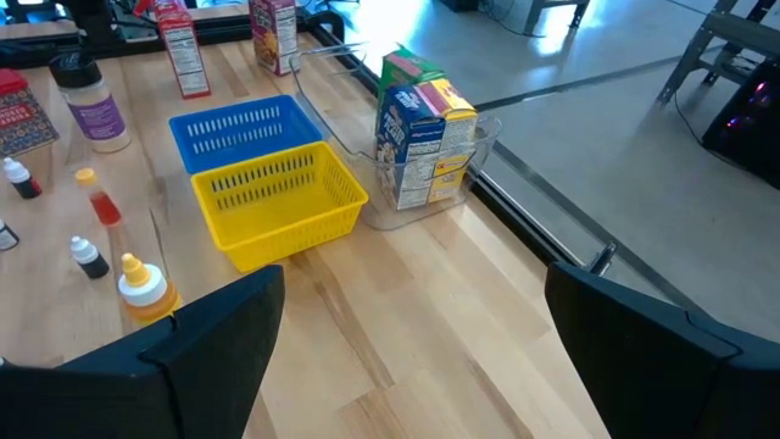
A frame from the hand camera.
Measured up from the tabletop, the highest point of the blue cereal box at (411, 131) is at 13.0 cm.
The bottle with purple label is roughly 4.7 cm across.
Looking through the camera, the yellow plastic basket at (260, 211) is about 45.3 cm away.
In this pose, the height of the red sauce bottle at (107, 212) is 6.3 cm.
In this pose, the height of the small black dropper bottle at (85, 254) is 4.4 cm.
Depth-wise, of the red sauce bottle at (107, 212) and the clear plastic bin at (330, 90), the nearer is the red sauce bottle.
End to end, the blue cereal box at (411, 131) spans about 12.4 cm.
